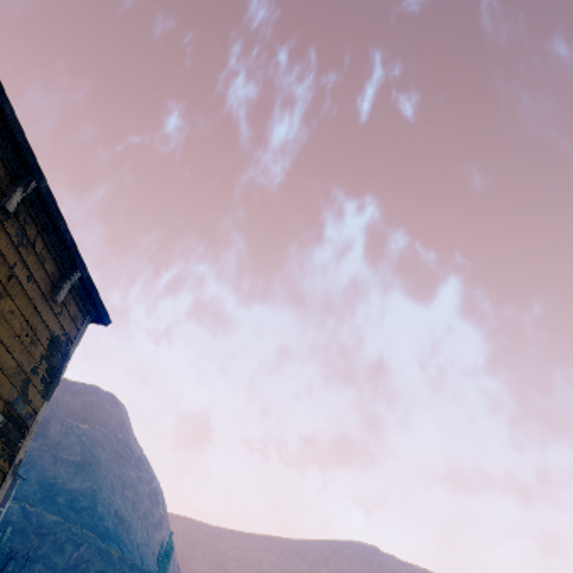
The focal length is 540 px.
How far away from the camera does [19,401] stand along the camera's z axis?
6728 mm

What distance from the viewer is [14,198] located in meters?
5.60

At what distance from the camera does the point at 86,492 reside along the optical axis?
64.3 meters

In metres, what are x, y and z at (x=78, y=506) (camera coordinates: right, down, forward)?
(-23.62, 23.77, 62.47)

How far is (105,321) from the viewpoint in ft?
27.1

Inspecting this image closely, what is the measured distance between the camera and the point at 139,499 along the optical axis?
75.9m

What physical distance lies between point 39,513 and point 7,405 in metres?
55.6

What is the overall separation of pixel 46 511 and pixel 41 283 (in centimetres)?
5708

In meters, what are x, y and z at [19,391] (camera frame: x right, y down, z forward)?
(-3.38, 1.29, 6.67)

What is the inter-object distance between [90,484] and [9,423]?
65653mm

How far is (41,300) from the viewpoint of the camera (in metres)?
6.75

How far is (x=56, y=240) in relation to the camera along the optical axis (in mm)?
6761

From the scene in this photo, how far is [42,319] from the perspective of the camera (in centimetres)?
688

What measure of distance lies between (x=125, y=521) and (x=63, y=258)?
6947 cm

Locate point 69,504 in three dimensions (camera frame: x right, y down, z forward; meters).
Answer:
(-24.53, 23.59, 62.24)

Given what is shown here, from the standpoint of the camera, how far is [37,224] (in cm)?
631
